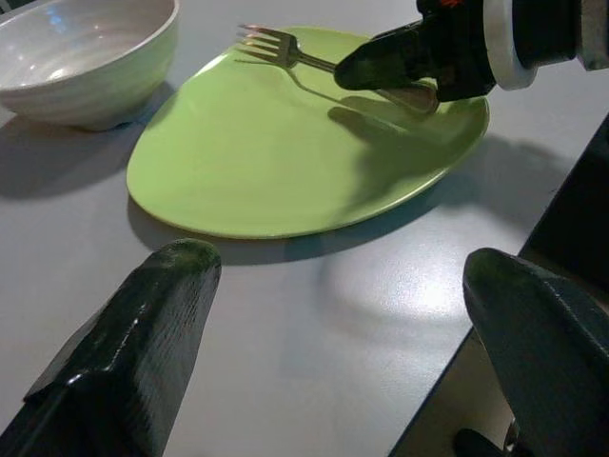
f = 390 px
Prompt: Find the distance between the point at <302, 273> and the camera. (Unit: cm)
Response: Roughly 17.8cm

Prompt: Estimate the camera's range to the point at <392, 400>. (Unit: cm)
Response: Roughly 14.1cm

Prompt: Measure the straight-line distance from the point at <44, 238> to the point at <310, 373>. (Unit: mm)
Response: Roughly 170mm

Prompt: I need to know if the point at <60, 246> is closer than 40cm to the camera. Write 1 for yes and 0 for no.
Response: 1

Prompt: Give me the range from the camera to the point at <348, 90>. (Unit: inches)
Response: Roughly 10.4in

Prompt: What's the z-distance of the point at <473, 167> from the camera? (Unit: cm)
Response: Roughly 20.0cm

